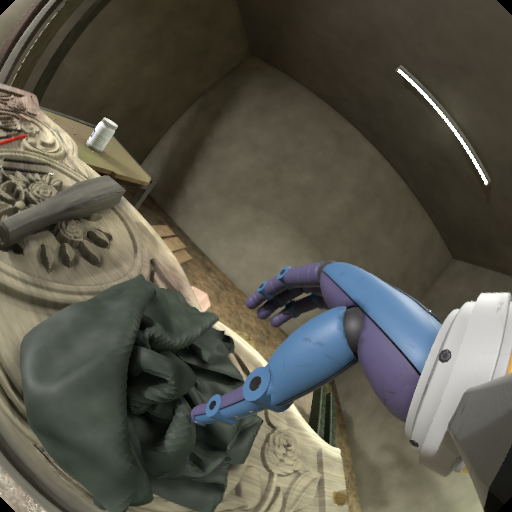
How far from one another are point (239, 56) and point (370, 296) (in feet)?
11.937

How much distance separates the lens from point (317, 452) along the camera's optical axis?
280mm

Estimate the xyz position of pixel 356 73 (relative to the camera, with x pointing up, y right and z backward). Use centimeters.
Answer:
(180.4, 99.3, -137.0)

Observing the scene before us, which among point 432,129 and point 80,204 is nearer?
point 80,204

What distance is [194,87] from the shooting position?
7.259 ft

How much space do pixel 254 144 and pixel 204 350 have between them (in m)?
2.756

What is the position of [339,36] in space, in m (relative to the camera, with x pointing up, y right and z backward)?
(1.956, 0.744, -1.042)

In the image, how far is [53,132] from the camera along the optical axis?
0.340m

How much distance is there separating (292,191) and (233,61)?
2.242 m

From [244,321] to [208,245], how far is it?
3.765ft

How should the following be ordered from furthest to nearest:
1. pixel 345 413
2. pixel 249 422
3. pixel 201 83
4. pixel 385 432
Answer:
pixel 201 83
pixel 345 413
pixel 385 432
pixel 249 422

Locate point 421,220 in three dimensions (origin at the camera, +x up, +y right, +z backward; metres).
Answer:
(0.503, 2.347, -2.336)

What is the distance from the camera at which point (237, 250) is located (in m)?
2.765

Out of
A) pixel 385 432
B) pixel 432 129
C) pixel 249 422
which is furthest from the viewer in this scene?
pixel 385 432

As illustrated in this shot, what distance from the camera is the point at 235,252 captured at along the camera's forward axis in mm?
2773

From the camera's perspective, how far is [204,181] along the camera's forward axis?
2.677 metres

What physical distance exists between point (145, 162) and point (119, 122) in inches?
38.18

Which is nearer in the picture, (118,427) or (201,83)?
(118,427)

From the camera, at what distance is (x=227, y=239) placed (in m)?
2.760

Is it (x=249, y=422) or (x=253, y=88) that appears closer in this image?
(x=249, y=422)

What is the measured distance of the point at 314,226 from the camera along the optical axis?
2.581 metres

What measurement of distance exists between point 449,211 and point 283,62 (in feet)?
9.472

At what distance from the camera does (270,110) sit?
7.866 ft
